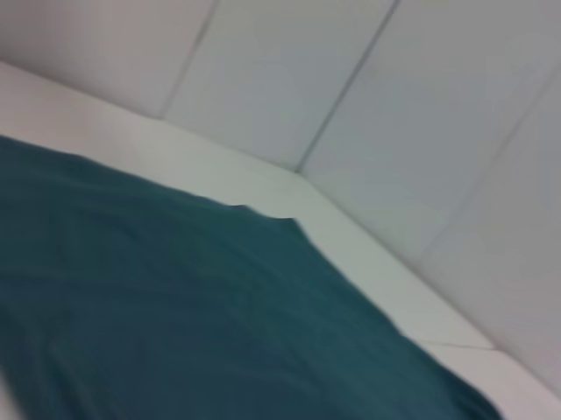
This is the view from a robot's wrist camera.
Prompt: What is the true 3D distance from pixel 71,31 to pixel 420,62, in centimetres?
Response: About 67.3 cm.

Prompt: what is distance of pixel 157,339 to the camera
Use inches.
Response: About 15.6 in.

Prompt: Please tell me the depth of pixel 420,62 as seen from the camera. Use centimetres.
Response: About 110.8 cm.

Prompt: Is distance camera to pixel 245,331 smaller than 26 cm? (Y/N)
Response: N.

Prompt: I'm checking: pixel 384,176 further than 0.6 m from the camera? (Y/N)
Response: Y.

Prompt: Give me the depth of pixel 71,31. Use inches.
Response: About 32.8 in.

